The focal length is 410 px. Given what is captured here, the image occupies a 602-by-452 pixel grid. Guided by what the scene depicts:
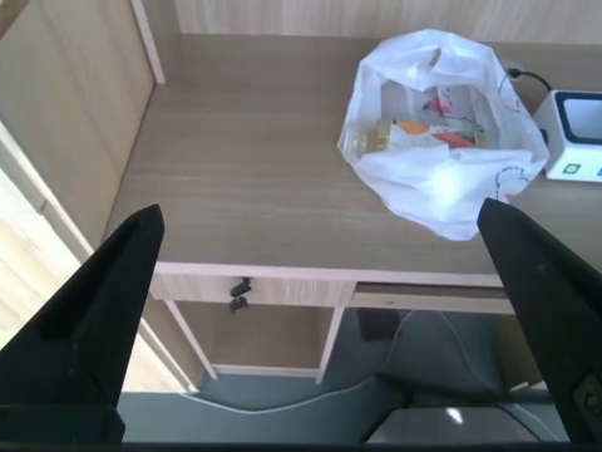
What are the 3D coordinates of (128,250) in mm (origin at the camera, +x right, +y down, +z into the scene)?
(-45, 6, 105)

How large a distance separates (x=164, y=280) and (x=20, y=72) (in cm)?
29.9

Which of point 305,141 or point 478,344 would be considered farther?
point 478,344

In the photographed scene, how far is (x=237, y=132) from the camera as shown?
0.61 m

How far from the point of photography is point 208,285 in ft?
1.82

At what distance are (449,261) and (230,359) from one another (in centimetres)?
68.2

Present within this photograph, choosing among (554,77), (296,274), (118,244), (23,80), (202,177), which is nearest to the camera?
(118,244)

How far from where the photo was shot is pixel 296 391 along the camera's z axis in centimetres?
107.3

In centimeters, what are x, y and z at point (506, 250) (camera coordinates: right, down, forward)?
(5.5, 0.7, 11.7)

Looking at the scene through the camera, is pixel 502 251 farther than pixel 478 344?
No

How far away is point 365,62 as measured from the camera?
583mm

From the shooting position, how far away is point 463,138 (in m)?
0.54

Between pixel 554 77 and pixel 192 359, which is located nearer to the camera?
pixel 554 77

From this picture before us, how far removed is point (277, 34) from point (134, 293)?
73.4 centimetres

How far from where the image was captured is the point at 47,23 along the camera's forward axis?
373 mm

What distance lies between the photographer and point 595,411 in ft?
0.28

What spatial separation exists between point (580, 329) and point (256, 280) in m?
0.47

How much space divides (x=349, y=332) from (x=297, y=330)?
181mm

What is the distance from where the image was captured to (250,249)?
49.7 centimetres

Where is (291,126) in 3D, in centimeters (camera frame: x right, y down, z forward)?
(-1.6, -14.7, 62.4)

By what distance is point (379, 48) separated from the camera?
0.59m

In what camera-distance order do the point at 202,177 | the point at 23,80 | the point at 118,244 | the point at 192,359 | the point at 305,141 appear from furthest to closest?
the point at 192,359, the point at 305,141, the point at 202,177, the point at 23,80, the point at 118,244

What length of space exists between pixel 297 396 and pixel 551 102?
0.85 m
